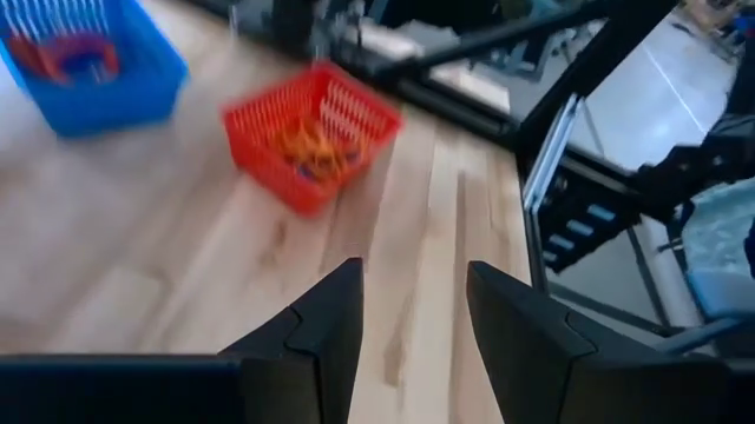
**To drag the blue basket at column 87, row 107 away from the centre of the photo, which way should it be pulled, left or right?**
Left.

**Which way must the camera pan, left or right, for the blue basket at column 87, row 107 to leave the frame without ever passing the middle?**
Right.

